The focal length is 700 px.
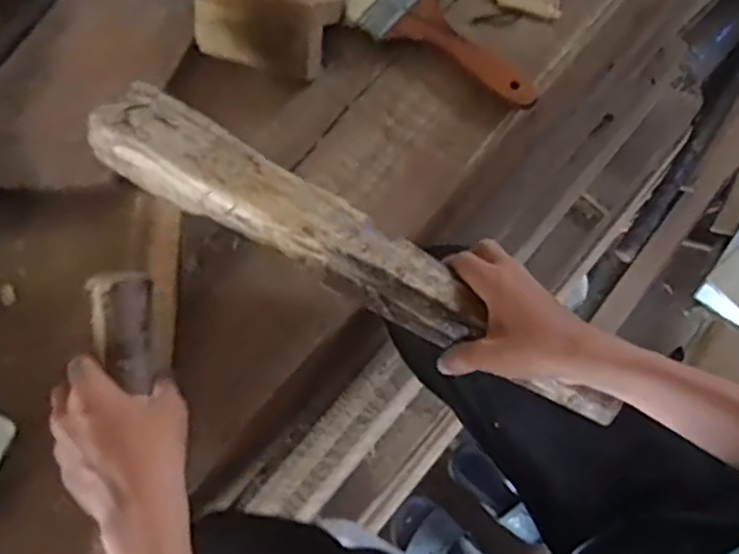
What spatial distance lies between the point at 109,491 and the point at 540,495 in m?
0.278

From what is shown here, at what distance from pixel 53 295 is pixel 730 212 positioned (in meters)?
0.933

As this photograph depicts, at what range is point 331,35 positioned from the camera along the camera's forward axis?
0.577 m

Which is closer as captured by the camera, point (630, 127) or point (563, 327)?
point (563, 327)

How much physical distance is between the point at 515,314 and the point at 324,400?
250mm

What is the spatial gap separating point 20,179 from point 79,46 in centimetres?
12.1

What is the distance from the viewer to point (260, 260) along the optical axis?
533 millimetres

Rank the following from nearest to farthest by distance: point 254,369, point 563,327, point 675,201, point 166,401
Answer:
point 563,327, point 166,401, point 254,369, point 675,201

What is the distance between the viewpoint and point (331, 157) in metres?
0.546

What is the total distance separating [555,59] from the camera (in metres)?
0.540

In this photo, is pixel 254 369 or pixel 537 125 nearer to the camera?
pixel 254 369

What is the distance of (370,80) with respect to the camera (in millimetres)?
565

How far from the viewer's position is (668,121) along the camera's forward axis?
34.87 inches

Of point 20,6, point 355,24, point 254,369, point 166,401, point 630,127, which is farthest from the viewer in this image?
point 630,127

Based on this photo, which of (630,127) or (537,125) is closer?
(537,125)

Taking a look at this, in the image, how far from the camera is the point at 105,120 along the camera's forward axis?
1.569 ft

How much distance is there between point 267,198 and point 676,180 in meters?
0.779

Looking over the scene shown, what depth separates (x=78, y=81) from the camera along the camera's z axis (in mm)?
594

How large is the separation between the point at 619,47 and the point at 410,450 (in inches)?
21.79

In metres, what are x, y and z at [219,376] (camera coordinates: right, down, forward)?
(-0.099, 0.070, 0.508)

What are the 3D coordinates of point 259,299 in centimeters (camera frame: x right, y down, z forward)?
(-7.4, 1.7, 52.1)

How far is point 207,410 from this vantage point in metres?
0.505

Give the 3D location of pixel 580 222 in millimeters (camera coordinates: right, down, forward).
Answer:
(272, -70, 867)
